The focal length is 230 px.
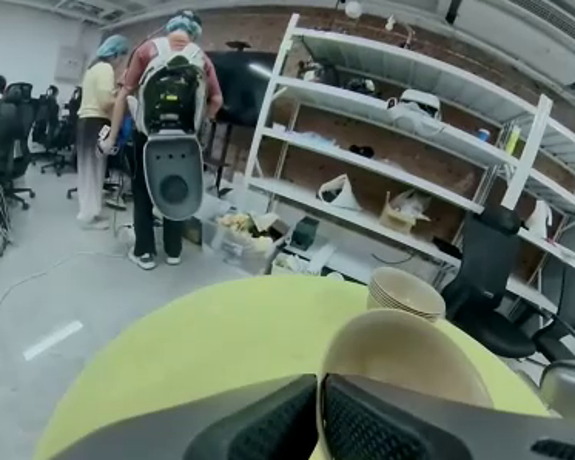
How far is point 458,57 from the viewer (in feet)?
5.59

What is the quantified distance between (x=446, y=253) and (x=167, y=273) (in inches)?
81.57

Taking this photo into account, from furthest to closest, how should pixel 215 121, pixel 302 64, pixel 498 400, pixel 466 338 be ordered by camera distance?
pixel 215 121, pixel 302 64, pixel 466 338, pixel 498 400

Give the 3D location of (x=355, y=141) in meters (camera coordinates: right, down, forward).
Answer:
(0.663, -0.908, 2.253)

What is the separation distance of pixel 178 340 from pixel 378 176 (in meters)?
2.34

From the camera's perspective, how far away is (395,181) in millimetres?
2172

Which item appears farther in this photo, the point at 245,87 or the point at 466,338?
the point at 245,87

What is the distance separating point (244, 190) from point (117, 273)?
1195 mm

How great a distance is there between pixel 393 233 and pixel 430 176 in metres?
0.90

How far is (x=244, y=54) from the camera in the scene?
6.701 feet

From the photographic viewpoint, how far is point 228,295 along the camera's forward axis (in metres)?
0.32

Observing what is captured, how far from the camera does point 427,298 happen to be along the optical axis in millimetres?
317

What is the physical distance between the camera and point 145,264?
4.927ft

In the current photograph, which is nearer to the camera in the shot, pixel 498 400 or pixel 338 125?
pixel 498 400

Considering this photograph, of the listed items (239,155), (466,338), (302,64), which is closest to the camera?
(466,338)

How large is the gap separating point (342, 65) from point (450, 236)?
6.653ft

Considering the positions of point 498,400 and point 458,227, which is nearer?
point 498,400

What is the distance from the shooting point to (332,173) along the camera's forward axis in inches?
94.43

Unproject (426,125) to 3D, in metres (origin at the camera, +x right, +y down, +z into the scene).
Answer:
(0.940, -0.756, 1.416)

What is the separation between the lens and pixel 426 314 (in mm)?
261

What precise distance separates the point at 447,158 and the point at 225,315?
2.46m

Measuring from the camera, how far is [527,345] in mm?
831

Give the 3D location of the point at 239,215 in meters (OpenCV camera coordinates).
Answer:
(-0.355, -0.111, 1.751)
